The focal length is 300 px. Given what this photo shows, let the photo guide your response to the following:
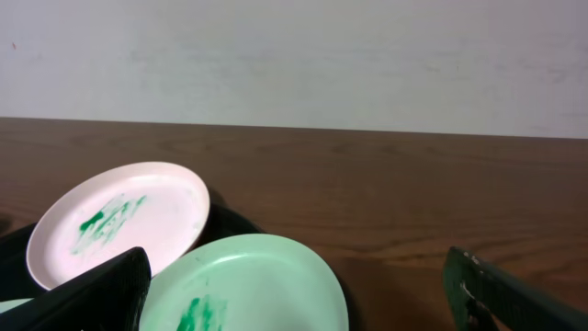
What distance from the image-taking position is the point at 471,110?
1.790ft

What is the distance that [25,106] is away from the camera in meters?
0.69

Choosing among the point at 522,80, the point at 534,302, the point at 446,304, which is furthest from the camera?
the point at 522,80

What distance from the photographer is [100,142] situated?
58.1cm

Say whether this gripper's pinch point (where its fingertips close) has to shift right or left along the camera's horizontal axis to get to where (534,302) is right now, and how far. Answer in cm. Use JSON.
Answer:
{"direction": "right", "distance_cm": 5.3}

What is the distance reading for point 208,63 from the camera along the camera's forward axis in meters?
0.56

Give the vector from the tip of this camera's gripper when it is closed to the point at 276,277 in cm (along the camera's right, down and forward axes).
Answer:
(-1.3, 6.6, 17.1)

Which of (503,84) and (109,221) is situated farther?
(503,84)

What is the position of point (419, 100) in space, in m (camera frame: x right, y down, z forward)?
(0.236, -0.117, 0.548)

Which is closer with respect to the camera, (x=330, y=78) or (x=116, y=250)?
(x=116, y=250)

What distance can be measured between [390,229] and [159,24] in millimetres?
524

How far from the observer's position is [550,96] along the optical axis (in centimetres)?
51.6

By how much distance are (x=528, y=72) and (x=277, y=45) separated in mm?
431

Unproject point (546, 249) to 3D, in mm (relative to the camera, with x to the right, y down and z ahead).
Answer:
(279, 93, 323)

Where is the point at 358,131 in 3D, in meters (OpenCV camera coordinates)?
(0.134, -0.066, 0.595)

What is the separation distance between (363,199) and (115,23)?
549 mm

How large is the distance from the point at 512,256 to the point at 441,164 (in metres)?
0.19

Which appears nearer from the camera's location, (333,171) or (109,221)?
(109,221)

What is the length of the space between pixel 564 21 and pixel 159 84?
27.89 inches

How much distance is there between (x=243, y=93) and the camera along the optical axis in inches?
22.91

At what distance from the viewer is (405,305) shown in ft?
0.89

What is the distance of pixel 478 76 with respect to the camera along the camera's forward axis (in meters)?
0.52

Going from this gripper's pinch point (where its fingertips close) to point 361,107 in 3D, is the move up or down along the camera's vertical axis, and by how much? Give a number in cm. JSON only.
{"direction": "up", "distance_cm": 14.3}

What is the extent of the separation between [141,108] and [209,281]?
0.50 m

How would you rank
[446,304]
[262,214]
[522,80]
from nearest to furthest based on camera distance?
[446,304] < [262,214] < [522,80]

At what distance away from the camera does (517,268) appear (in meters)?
0.30

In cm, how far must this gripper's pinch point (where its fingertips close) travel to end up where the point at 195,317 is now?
19.2
